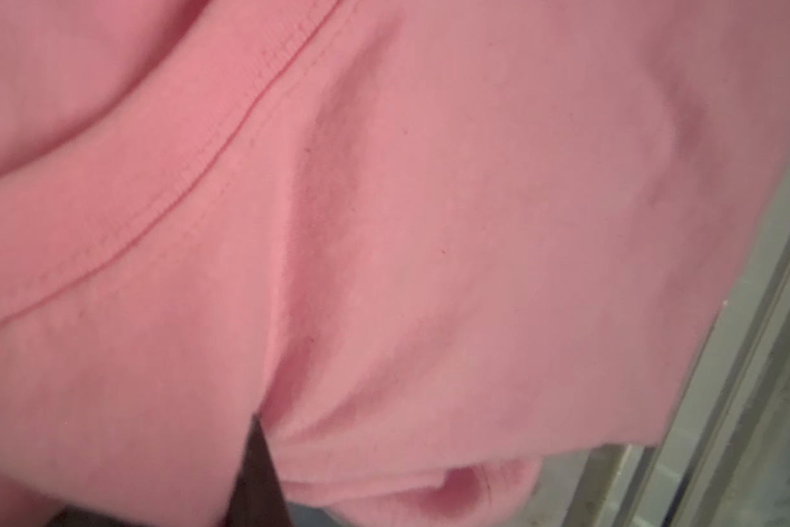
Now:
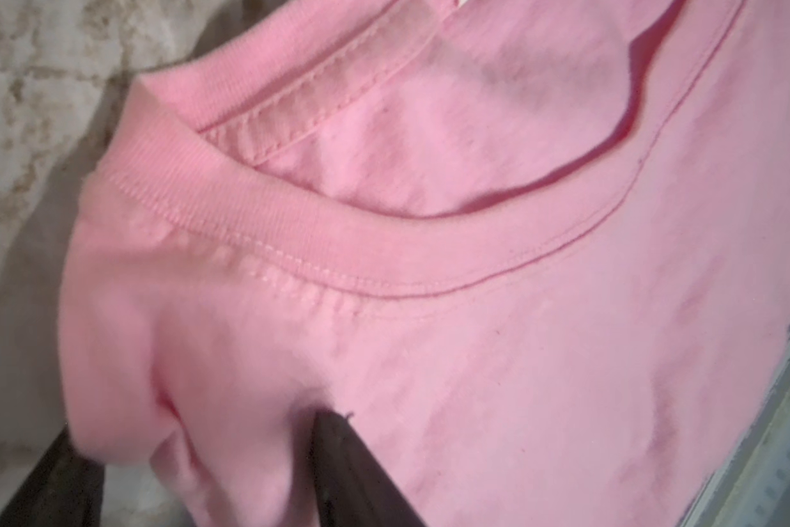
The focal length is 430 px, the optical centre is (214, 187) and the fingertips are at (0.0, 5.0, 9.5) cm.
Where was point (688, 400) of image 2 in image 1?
[708, 60]
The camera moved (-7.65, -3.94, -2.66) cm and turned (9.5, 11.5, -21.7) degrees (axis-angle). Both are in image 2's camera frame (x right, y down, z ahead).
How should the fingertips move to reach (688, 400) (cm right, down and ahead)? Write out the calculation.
In image 1: (708, 60)
Lens distortion: small
Without the rotation = (708, 60) rotated by (-9.5, -11.5, 21.7) degrees = (542, 290)
Parallax in x = 542 - 688 = -146 px
Pixels from centre = 542 - 214 = 328 px
Depth = (focal length * move right - pixels from centre * move ahead) / parallax = (430 * (-7.65) - 328 * (-2.66)) / (-146) = (-3289.5 - (-872.48)) / (-146) = -2417.02 / (-146) = 16.6 cm
Right of the camera ~ 18.4 cm
Down from the camera ~ 7.7 cm
Offset = (right, down, depth) - fingertips = (18.4, 7.7, 16.6) - (0.0, 5.0, 9.5) = (18.4, 2.7, 7.1) cm
Would the fingertips close on that exact spot? no
